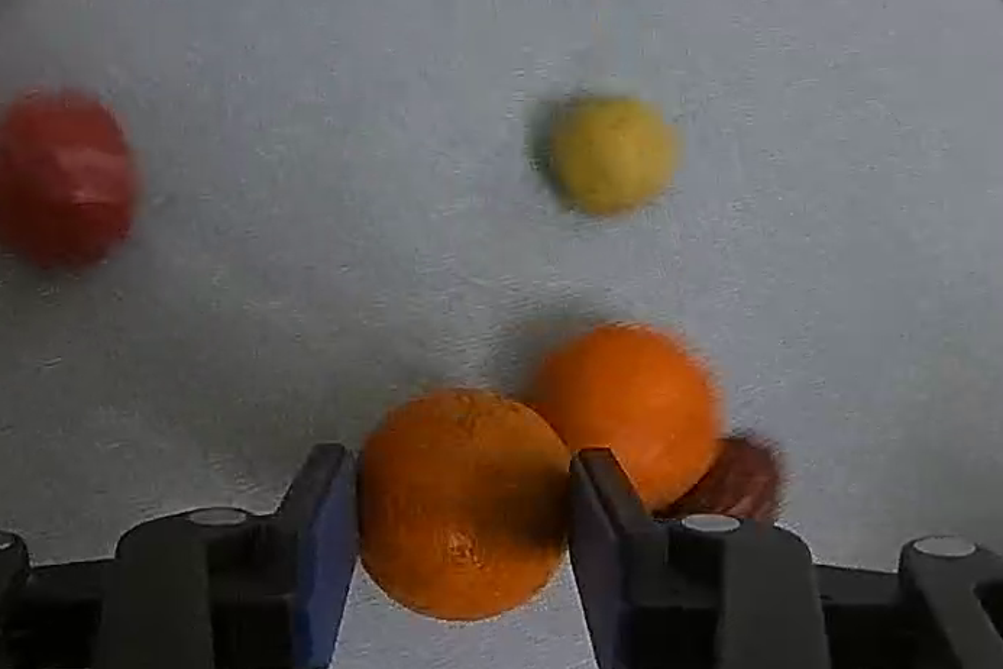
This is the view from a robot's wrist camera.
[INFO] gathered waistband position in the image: Not visible
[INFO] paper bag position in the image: Not found
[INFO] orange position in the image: <458, 497>
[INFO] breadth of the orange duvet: Can't see any orange duvet
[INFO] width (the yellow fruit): 0.03 m
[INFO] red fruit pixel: <61, 178>
